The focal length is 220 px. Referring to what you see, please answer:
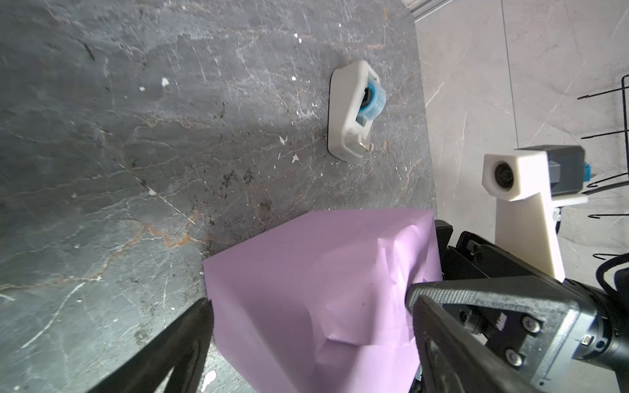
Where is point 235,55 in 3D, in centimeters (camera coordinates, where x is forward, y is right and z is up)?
(20.8, -7.5, 11.6)

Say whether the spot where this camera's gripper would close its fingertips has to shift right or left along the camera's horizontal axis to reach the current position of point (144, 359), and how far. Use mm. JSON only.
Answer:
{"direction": "left", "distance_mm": 50}

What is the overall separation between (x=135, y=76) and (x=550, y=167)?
28.9cm

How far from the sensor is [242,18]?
217 millimetres

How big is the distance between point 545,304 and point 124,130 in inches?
10.52

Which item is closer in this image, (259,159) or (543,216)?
(543,216)

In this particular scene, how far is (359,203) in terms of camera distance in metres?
0.338

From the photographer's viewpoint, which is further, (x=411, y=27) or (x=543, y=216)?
(x=411, y=27)

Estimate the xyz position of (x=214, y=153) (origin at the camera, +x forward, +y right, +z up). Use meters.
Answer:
(0.187, -0.085, 0.026)

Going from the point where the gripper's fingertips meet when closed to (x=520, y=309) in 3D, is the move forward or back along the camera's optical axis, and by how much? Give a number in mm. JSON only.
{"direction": "forward", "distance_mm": 24}

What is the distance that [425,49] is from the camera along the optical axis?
24.91 inches

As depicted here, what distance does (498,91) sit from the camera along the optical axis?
541mm

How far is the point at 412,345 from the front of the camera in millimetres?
122

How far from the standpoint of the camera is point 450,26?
587 mm

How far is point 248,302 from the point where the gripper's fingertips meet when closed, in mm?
45

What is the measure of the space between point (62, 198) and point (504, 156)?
0.931 ft

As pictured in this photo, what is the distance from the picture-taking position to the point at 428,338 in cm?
7.6

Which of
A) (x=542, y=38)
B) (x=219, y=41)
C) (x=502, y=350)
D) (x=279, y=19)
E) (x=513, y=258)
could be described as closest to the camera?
(x=502, y=350)

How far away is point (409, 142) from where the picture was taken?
1.651ft

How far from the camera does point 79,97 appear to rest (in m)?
0.132

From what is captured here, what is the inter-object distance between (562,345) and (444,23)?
2.373ft

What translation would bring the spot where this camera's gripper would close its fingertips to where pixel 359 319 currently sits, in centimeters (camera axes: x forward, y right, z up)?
(0.2, 2.1, -0.4)

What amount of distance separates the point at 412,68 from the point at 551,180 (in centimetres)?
50.6

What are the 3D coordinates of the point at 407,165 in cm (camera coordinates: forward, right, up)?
(48.5, 20.7, 4.3)

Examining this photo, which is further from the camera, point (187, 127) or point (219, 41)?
point (219, 41)

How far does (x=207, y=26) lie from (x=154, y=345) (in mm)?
219

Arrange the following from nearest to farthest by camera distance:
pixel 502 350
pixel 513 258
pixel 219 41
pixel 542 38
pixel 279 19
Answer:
pixel 502 350 → pixel 513 258 → pixel 219 41 → pixel 279 19 → pixel 542 38
